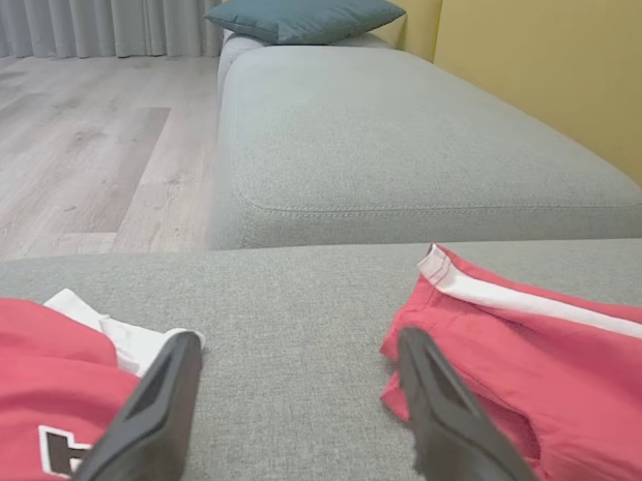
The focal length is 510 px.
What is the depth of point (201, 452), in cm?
22.9
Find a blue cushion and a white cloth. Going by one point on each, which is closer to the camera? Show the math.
Blue cushion: at (308, 13), depth ≈ 148.3 cm
White cloth: at (137, 342), depth ≈ 27.6 cm
Depths: 27.6 < 148.3
Answer: white cloth
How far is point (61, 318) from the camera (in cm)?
24.3
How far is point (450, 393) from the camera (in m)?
0.086
